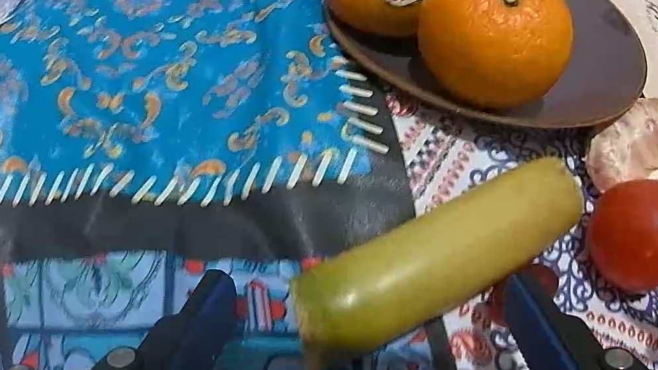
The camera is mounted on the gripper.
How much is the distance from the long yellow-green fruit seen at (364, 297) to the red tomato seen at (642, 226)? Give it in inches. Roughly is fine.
4 in

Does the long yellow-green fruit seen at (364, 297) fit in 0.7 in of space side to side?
nope

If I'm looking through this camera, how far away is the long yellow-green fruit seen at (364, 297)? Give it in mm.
113 mm

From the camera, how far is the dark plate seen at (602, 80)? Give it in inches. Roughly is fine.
8 in

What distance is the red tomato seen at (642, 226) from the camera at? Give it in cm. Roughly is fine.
13 cm

